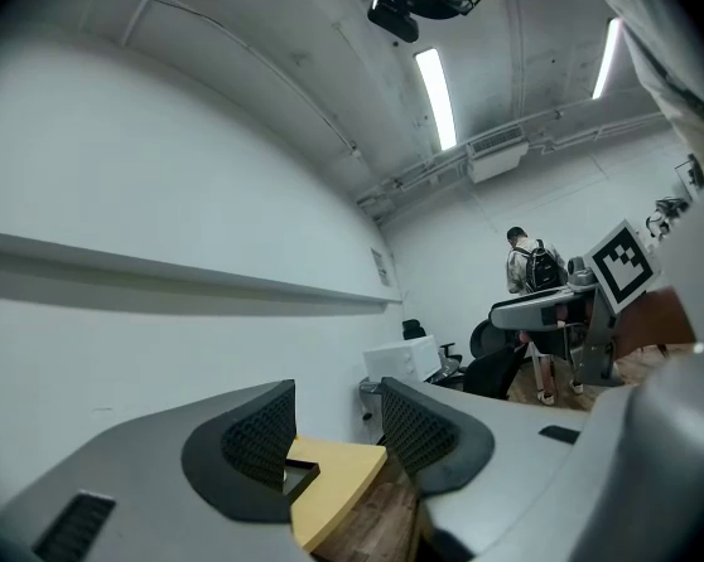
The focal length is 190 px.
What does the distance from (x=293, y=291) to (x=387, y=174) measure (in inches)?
96.74

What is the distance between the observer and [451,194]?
9.817 feet

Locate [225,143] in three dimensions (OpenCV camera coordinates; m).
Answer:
(-0.792, -0.888, 0.911)

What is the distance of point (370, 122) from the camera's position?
1861mm

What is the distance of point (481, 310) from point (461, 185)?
2.15 metres

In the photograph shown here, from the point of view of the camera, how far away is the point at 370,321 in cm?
211.0

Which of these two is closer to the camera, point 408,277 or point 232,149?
point 232,149

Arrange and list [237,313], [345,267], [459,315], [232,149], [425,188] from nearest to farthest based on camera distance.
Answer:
[237,313], [232,149], [345,267], [459,315], [425,188]

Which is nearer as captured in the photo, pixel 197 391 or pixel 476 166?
pixel 197 391

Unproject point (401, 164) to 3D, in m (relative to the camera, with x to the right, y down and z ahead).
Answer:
(0.751, -1.740, 2.552)

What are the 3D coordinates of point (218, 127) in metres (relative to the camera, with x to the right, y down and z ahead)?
(-0.859, -1.021, 0.888)

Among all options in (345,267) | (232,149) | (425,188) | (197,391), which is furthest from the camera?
(425,188)

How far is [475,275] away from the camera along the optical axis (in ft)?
8.63

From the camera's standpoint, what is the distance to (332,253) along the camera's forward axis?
1.59 m

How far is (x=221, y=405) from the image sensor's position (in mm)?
72

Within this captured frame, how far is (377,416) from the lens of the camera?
1.59 metres

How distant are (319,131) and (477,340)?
222.3cm

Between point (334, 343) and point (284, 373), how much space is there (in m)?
0.54

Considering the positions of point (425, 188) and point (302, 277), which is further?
point (425, 188)

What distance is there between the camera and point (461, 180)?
2.93 m

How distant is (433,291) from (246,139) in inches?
118.29

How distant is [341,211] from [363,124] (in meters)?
1.09

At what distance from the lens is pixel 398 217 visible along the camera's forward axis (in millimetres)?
3412
